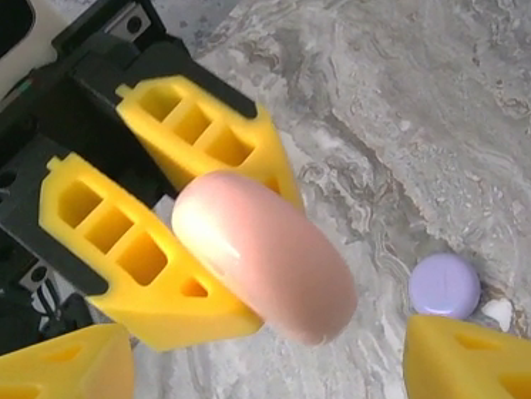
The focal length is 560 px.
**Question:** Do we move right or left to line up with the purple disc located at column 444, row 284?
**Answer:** Right.

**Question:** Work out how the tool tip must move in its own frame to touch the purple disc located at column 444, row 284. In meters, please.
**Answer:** Right: 0.124 meters, down: 0.187 meters, forward: 0.228 meters.

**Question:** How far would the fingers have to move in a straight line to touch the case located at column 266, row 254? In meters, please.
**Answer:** 0.019 meters.

